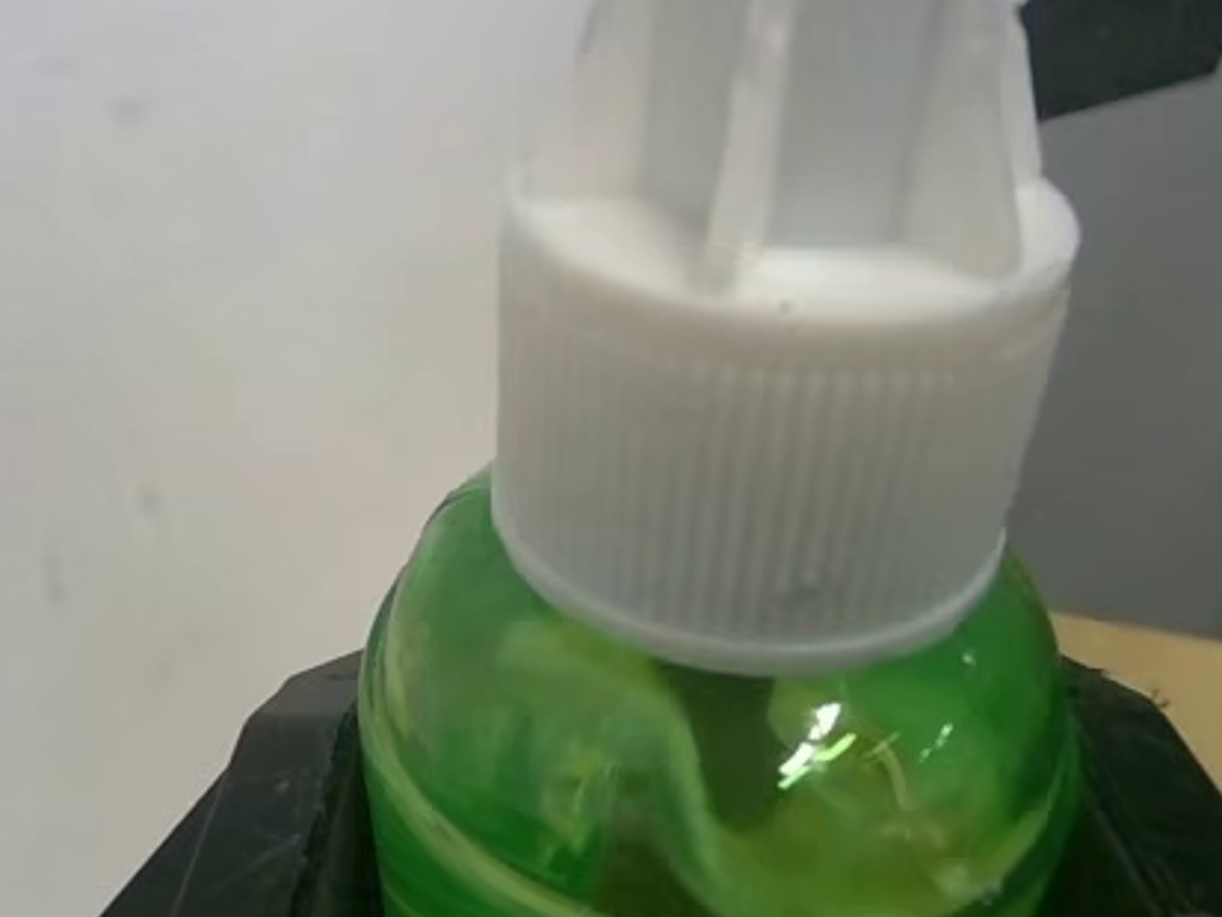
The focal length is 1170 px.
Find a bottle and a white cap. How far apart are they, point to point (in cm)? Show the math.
Bottle: pixel (702, 826), depth ≈ 6.0 cm
White cap: pixel (788, 249), depth ≈ 5.6 cm
Gap in the image plane ≈ 2.9 cm
Depth gap = 6.0 - 5.6 = 0.4 cm
Total distance = sqrt(gap in the image plane^2 + depth gap^2) = sqrt(2.9^2 + 0.4^2) = 2.9 cm
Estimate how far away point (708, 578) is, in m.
0.06
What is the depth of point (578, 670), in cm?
6.1
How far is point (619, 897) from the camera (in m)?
0.06
